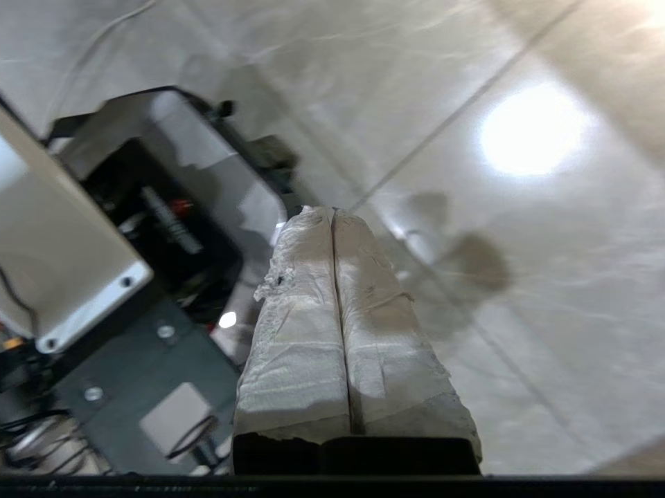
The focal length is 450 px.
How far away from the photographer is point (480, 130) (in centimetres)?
70.8

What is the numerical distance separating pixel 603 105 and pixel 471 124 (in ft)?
0.566

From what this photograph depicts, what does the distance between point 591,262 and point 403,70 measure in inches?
16.09

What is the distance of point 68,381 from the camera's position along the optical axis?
17.12 inches

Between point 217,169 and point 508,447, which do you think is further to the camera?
point 508,447

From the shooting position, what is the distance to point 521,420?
30.37 inches

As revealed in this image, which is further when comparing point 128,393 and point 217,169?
point 217,169

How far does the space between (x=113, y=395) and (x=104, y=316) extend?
8.1 centimetres

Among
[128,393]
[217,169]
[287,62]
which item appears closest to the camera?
[128,393]

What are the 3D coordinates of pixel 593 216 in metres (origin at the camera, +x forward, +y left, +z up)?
(0.685, -0.379, 0.048)

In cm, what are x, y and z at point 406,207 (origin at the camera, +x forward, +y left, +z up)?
(76.1, -12.2, 7.0)

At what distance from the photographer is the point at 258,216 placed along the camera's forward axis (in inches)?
23.34

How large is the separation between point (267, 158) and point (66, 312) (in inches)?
14.20

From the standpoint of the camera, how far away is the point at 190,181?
0.610 m

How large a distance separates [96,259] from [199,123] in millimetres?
240

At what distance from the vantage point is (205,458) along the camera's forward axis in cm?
44.0

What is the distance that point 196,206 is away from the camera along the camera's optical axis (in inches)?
24.47

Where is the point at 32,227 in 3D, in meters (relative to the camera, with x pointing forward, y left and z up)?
(0.398, 0.284, 0.020)

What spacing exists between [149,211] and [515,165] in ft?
1.834

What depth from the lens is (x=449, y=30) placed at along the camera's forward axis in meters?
0.697

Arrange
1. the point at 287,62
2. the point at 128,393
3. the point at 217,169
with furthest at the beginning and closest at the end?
the point at 287,62 → the point at 217,169 → the point at 128,393

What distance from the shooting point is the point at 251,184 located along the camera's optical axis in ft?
1.910
